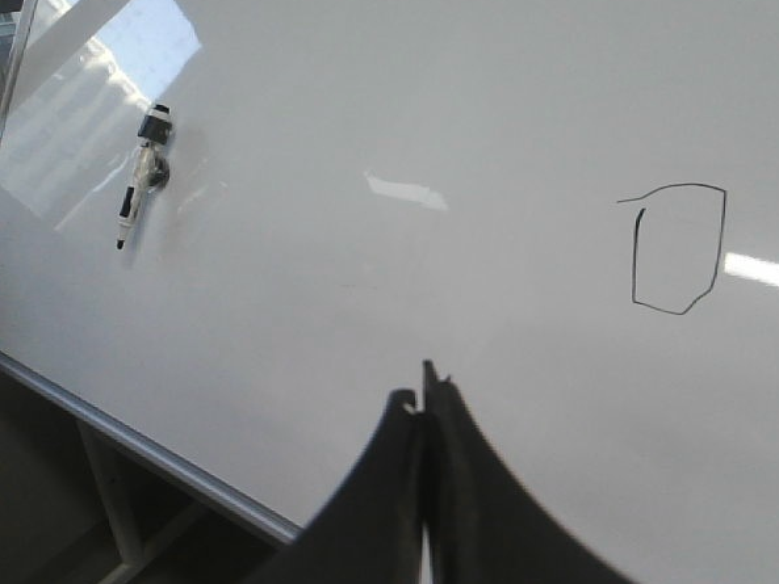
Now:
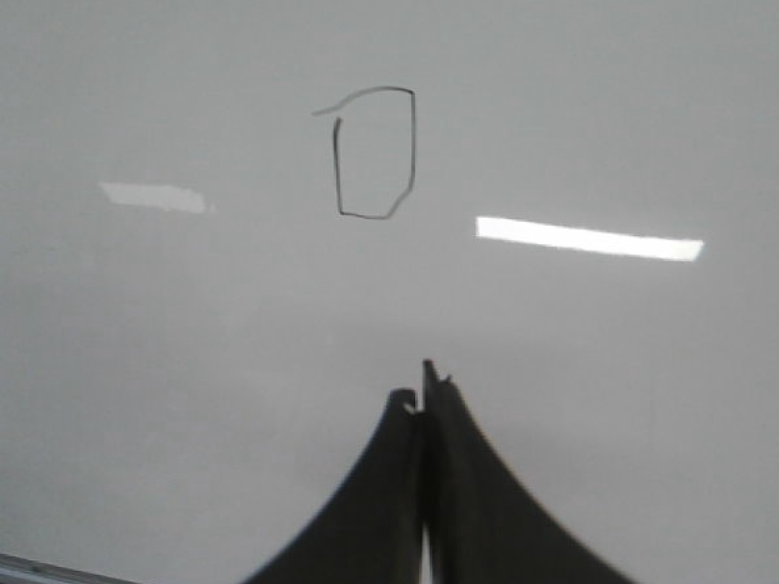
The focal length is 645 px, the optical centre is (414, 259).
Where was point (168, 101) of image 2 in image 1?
[484, 176]
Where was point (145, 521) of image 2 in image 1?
hidden
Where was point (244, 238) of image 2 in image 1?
[536, 308]
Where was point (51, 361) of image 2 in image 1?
[361, 382]
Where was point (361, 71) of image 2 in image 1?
[674, 167]
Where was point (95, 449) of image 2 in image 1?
hidden
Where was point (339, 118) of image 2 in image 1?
[643, 209]
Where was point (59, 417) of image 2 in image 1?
[361, 431]
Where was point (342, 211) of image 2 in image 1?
[635, 300]
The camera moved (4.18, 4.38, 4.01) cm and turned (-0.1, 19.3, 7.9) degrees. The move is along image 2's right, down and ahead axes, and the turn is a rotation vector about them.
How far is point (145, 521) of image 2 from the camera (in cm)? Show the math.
In image 1: hidden, so can't triangulate
Depth ≈ 39.2 cm
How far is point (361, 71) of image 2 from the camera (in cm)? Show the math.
In image 1: (674, 167)
Lens distortion: small
Corrected for the turn = (674, 167) rotated by (0.1, -19.3, -7.9) degrees = (431, 154)
Parallax in y = 154 − 71 = 83 px
Pixels from centre = 154 − 259 = -105 px
Depth = (focal length × move down − pixels from centre × move ahead) ÷ parallax = (645 × 4.38 − (-105) × 4.01) ÷ 83 = (2825.1 − (-421.05)) ÷ 83 = 3246.15 ÷ 83 = 39.1 cm
